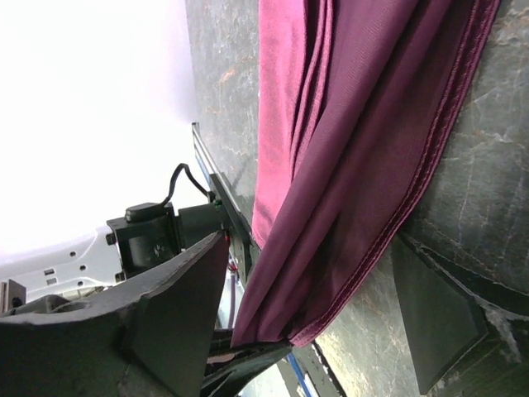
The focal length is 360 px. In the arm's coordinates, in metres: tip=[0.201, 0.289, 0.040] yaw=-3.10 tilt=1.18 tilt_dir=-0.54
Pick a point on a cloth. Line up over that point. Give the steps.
Cloth: at (367, 61)
Where the gripper would land: (309, 239)
Error right in the picture ~ 0.019 m
Error up in the picture ~ 0.069 m
Picture right, in the arm's axes = (cos(yaw), sin(yaw)) = (cos(-3.10), sin(-3.10)) = (-0.999, -0.042)
Picture up, in the arm's axes = (-sin(yaw), cos(yaw)) = (0.042, -0.999)
Move = error right * picture right + error up * picture up = 0.019 * (-0.999, -0.042) + 0.069 * (0.042, -0.999) = (-0.016, -0.070) m
Goal = tip + move = (0.201, 0.289) + (-0.016, -0.070) = (0.185, 0.219) m
Length of the move = sqrt((-0.016)**2 + (-0.070)**2) = 0.072 m
Lined up before moving (within 0.02 m)? 0.072 >= 0.02, so no
